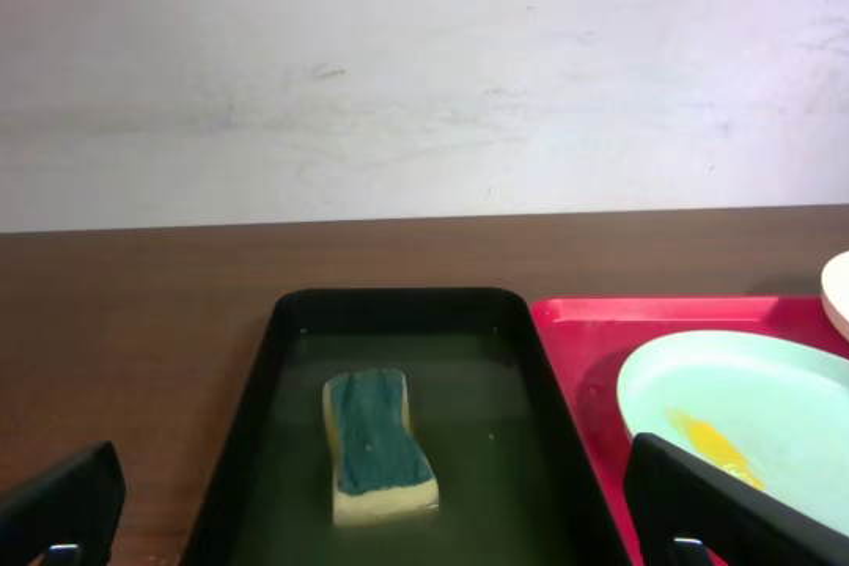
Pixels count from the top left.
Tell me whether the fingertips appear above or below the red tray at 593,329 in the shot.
Below.
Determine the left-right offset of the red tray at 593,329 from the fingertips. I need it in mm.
right 176
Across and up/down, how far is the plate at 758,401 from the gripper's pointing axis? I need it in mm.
right 252, down 144
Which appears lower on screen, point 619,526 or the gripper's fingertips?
Point 619,526.
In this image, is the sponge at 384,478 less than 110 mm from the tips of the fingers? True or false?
False.
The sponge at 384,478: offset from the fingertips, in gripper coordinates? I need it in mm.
right 5, down 130, forward 118
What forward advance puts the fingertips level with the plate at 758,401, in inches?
7.7
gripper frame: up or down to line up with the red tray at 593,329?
down
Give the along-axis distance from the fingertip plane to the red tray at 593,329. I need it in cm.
28.4
